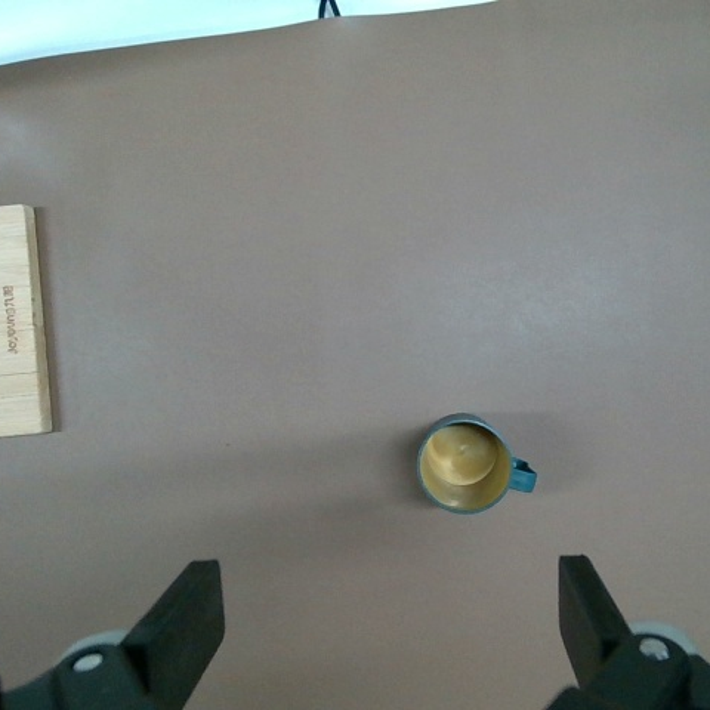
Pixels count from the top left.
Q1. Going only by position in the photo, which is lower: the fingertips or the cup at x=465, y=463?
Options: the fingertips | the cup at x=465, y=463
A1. the fingertips

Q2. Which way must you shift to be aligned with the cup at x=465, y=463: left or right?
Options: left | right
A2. right

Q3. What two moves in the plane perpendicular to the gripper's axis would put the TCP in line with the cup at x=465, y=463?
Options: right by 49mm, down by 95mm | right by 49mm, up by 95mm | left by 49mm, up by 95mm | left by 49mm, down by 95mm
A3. right by 49mm, down by 95mm

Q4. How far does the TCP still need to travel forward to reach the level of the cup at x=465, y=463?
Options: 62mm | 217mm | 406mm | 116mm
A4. 406mm

